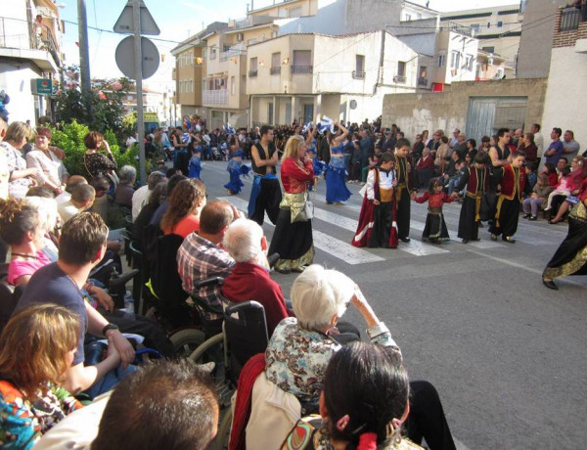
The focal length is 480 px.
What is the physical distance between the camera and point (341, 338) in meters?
2.82

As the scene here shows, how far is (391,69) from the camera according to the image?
112 ft

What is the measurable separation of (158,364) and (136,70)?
5.79 m

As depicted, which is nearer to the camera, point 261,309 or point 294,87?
point 261,309

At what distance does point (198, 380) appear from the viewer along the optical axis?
4.85ft

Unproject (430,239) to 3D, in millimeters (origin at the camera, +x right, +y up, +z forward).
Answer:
(2378, -245, 8312)

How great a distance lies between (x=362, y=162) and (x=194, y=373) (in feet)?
51.8

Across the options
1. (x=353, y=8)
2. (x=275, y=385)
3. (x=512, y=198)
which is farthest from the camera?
(x=353, y=8)

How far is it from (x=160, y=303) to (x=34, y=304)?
1825 millimetres

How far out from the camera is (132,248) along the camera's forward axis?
4488 millimetres

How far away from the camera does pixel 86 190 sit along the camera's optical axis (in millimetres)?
4988

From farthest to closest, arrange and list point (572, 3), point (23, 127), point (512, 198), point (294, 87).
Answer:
point (294, 87) > point (572, 3) > point (512, 198) > point (23, 127)

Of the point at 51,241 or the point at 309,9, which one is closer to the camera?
the point at 51,241

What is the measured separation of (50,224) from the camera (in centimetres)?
350

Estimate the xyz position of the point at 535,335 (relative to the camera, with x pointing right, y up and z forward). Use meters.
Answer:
(2.39, -1.09, 4.75)

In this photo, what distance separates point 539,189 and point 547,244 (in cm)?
331

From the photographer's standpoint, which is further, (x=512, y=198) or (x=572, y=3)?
(x=572, y=3)

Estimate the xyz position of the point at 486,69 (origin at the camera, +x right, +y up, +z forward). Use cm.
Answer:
(1760, 1413, 4378)

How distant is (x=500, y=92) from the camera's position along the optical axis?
16.0 m

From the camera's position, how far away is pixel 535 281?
20.9 ft

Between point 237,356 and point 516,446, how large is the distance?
1887 mm

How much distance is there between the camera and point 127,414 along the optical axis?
1305 millimetres

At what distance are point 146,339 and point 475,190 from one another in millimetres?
6774
